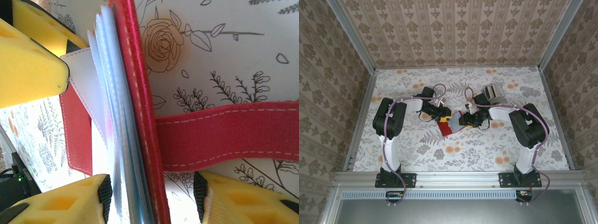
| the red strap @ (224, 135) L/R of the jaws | Right |
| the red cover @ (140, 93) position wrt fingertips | Left: 5mm / up: 47mm / forward: 0mm |
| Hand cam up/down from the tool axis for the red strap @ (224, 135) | Up |
